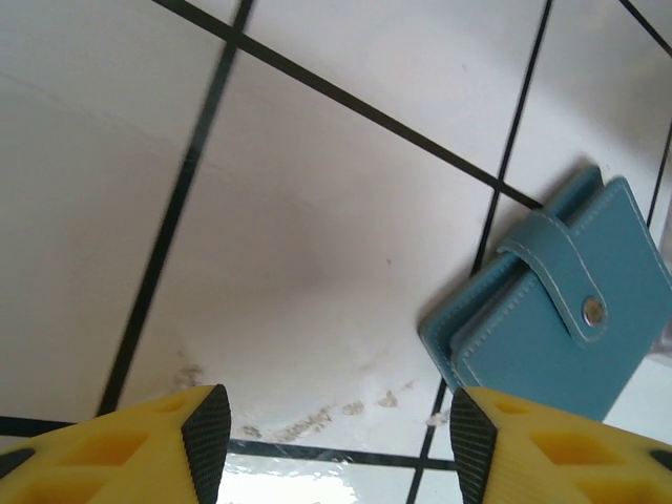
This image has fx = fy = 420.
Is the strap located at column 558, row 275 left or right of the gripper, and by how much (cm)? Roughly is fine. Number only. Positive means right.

7

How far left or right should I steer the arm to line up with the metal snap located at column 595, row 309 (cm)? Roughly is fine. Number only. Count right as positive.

9

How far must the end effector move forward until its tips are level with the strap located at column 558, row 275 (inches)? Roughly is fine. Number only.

2

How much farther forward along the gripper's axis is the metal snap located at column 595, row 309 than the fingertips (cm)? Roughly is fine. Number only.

5

